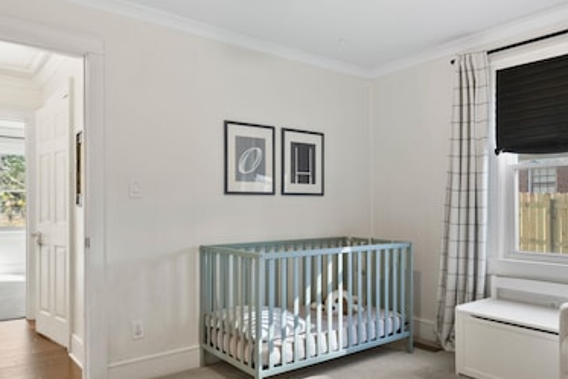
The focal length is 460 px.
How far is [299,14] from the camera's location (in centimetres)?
305

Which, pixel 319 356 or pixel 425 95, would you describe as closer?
pixel 319 356

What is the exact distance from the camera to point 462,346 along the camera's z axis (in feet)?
9.34

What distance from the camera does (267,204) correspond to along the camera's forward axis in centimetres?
358

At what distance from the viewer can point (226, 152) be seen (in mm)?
3357

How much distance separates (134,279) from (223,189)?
0.85 m

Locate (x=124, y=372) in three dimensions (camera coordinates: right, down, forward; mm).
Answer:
(-977, 1127, 2882)

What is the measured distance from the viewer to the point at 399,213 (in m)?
3.92

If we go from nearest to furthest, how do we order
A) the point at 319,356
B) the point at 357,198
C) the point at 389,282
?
1. the point at 319,356
2. the point at 389,282
3. the point at 357,198

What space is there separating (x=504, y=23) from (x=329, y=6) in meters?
1.24

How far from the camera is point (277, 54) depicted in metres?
3.65

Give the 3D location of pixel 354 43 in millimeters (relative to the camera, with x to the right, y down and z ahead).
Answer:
(543, -1114, 3551)

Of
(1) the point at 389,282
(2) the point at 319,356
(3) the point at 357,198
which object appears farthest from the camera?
(3) the point at 357,198

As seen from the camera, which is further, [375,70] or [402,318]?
[375,70]

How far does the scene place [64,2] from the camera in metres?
2.77

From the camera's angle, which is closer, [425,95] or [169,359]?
[169,359]

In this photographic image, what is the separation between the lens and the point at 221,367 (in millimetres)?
3148

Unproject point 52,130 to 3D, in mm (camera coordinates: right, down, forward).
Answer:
(-1920, -491, 4016)

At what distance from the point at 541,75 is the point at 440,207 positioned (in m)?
1.16

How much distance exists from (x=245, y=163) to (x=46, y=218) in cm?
190

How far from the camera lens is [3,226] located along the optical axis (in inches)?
297

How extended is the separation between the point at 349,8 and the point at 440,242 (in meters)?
1.85

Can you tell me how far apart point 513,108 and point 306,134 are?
156 centimetres
